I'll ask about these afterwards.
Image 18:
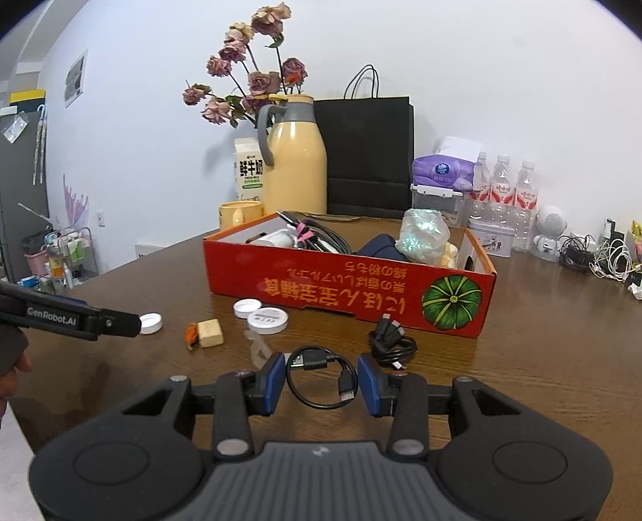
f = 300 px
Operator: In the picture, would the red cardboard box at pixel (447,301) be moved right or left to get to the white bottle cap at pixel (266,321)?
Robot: left
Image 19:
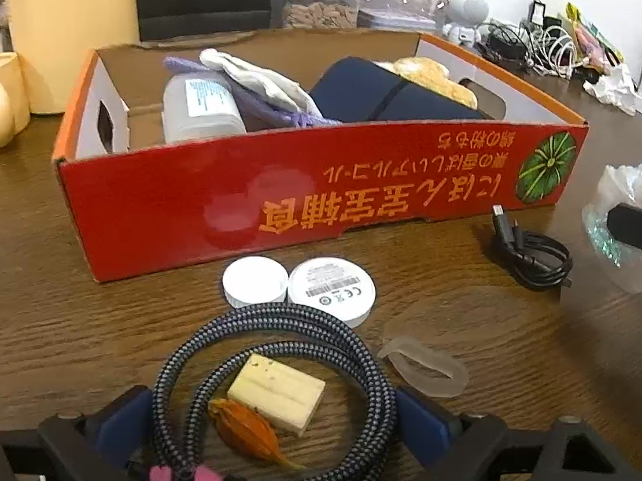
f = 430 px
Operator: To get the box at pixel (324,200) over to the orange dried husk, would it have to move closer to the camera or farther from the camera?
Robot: closer
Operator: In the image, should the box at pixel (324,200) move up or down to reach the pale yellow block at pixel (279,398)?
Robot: down
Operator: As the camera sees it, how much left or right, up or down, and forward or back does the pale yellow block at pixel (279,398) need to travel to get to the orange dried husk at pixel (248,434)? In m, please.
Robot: left by 0.010 m, down by 0.011 m and back by 0.009 m
